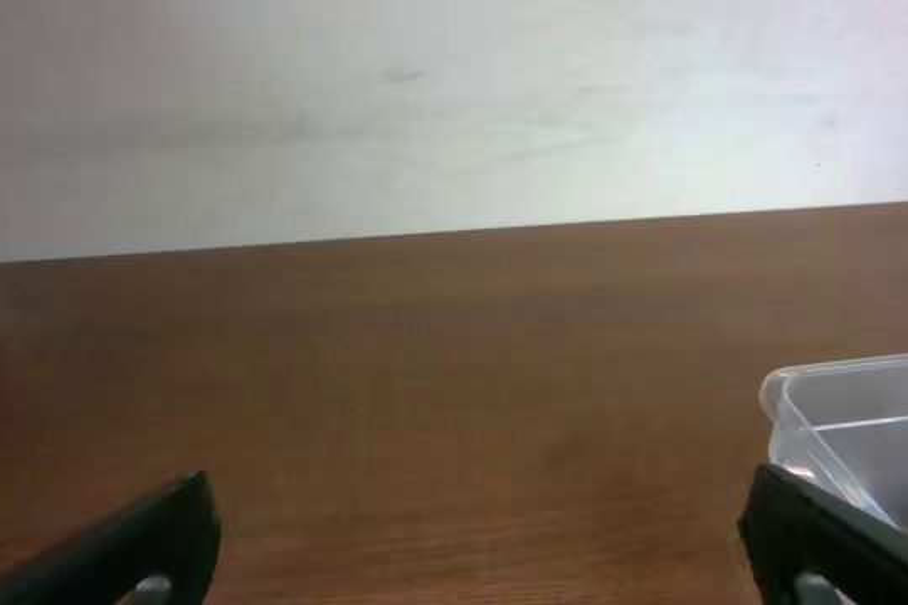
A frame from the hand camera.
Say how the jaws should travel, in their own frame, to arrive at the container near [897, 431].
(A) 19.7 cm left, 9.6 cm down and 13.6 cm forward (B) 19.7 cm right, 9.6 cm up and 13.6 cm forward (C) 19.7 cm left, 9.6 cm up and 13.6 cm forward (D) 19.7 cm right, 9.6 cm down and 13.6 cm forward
(D) 19.7 cm right, 9.6 cm down and 13.6 cm forward
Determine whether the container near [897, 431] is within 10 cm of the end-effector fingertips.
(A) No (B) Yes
(A) No
